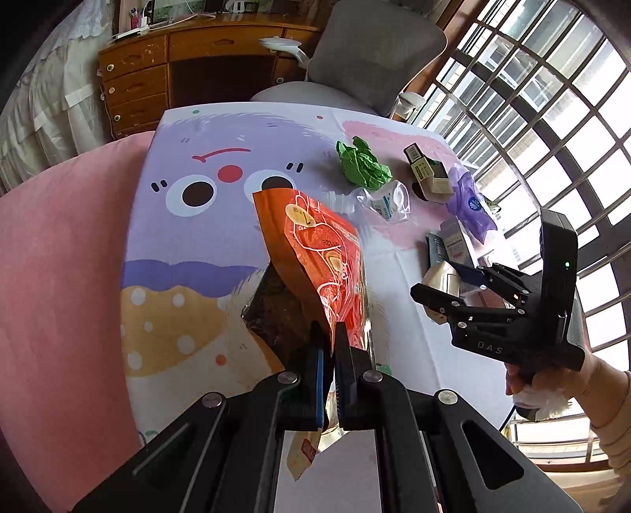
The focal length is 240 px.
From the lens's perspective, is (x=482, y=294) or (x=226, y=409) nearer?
(x=226, y=409)

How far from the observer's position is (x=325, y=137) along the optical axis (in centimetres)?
37.6

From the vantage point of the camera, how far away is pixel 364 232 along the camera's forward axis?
12.14 inches

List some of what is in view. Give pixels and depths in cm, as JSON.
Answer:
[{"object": "orange bag", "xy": [320, 257], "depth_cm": 10.9}]

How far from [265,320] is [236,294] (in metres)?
0.13

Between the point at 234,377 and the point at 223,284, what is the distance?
0.09 meters

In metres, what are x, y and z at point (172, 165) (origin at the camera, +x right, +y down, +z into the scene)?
(-0.215, -0.148, 0.267)

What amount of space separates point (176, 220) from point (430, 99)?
1.16 m

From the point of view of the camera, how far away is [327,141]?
372mm

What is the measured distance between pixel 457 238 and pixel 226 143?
0.37m

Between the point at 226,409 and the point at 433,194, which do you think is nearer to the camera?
the point at 226,409

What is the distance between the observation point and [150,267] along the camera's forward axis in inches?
8.27

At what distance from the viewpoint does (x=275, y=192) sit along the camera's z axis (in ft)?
0.33

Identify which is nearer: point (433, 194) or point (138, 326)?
point (138, 326)

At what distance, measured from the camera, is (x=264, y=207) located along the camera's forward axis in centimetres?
9.8

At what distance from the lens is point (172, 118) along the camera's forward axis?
30.4 centimetres

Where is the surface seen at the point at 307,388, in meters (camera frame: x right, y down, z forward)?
(-0.006, 0.038, 0.072)

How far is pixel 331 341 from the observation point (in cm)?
9.9
